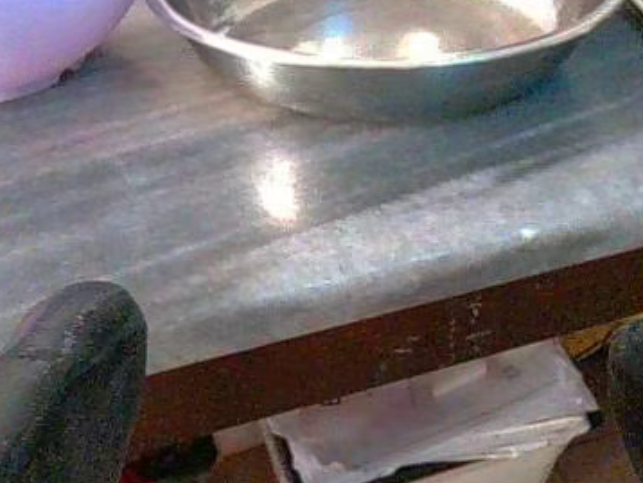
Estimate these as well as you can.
Input: How far is it from the white bin @ (x=422, y=469) over to point (x=410, y=74)?
Output: 53.0 centimetres
Input: How far is it from point (x=54, y=351) over to point (x=35, y=334)?
Output: 0.5 centimetres
Input: How far is it from point (x=582, y=390) over to point (x=207, y=83)?
Output: 56.4 centimetres
